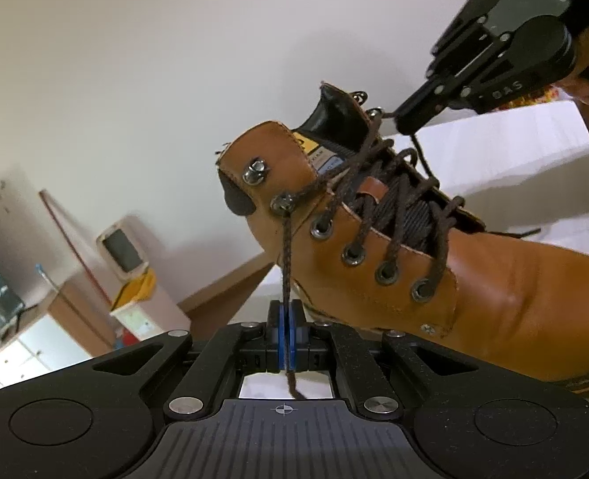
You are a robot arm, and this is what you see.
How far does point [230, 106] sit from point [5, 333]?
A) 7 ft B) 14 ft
A)
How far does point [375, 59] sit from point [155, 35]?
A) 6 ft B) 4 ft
B)
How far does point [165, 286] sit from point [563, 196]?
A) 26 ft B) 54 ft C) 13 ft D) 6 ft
D)
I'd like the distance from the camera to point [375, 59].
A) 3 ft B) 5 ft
B)
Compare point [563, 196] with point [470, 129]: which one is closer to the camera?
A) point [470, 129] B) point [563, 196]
B)
